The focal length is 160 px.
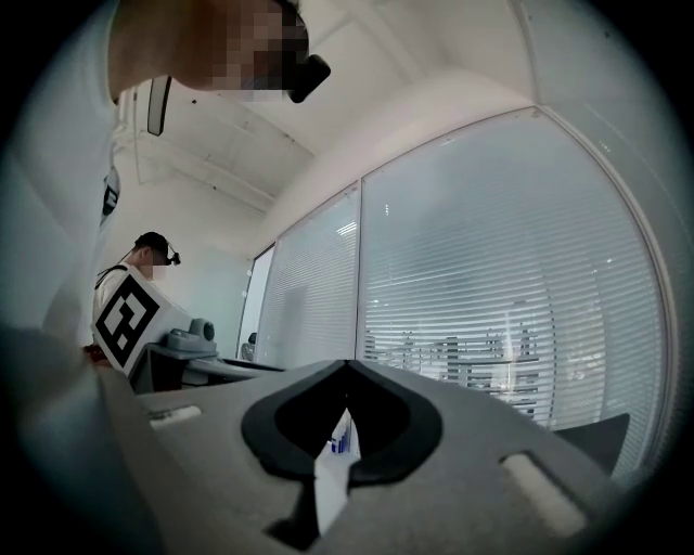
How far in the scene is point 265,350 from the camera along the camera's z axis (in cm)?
123.6

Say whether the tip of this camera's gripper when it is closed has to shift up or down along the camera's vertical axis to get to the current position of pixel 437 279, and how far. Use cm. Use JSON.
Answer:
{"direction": "up", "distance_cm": 4.7}

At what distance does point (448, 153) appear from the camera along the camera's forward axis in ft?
1.988

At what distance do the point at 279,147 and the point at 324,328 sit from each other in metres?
2.370

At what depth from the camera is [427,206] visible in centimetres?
63.1

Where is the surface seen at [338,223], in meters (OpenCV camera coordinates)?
(-0.058, -0.347, 1.027)

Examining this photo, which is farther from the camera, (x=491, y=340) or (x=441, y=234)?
(x=441, y=234)

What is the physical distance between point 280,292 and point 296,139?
1.939m

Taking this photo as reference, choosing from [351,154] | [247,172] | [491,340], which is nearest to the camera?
[491,340]

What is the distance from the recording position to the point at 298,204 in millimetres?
1615

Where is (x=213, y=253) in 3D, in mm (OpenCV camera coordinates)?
(-1963, -357, 1982)

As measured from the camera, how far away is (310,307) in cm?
97.3

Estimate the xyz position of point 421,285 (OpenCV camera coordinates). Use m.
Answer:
(0.270, 0.030, 0.572)

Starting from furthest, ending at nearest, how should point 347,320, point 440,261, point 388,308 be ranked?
point 347,320 → point 388,308 → point 440,261

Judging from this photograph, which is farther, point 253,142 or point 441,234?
point 253,142

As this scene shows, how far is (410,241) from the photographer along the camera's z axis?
2.131 feet

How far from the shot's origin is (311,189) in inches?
59.81

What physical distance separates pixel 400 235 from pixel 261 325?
1396 millimetres

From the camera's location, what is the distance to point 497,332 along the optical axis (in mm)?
363

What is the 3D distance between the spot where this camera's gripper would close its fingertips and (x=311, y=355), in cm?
85.6

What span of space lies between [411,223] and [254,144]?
243.7 centimetres

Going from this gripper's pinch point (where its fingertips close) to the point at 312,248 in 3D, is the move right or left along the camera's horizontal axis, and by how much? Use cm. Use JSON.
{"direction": "left", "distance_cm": 24.4}

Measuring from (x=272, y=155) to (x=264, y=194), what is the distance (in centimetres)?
67.1

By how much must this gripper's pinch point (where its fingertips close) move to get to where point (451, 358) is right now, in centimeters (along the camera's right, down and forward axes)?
(33.2, 20.0, 32.7)

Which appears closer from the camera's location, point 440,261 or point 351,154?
point 440,261

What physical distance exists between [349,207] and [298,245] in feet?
1.811

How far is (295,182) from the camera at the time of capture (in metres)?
1.975
